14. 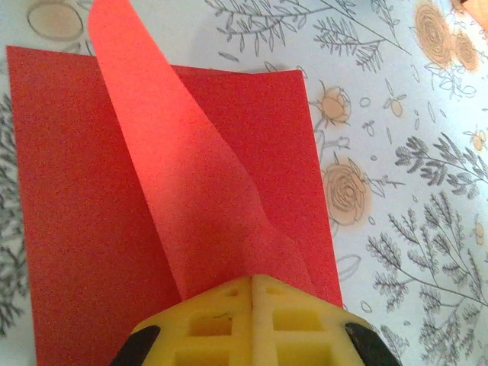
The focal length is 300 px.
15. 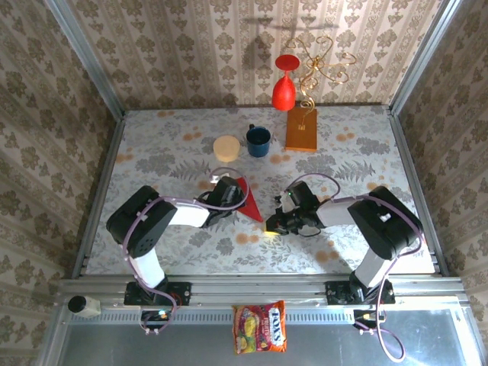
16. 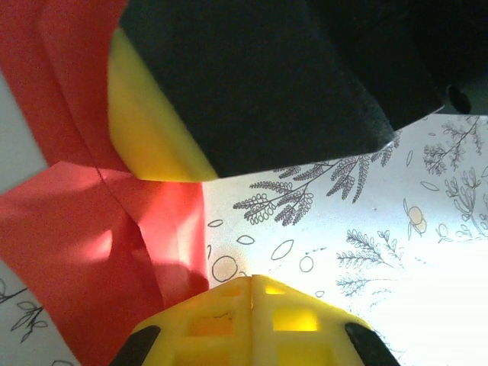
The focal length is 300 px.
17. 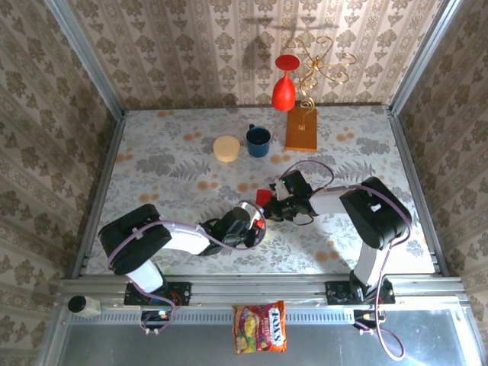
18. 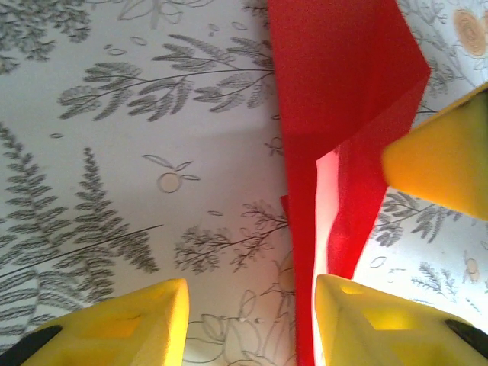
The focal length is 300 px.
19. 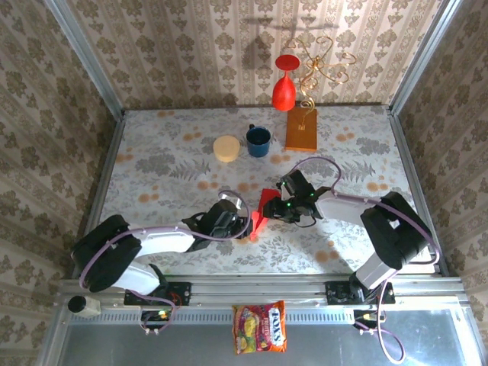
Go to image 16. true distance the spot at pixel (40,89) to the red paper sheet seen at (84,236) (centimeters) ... 5
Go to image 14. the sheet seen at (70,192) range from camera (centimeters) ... 7
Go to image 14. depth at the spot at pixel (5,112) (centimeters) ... 7
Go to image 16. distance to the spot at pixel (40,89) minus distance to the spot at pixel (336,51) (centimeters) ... 3
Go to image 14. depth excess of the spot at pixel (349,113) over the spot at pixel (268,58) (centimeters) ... 2
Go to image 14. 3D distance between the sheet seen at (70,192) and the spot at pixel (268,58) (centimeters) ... 9
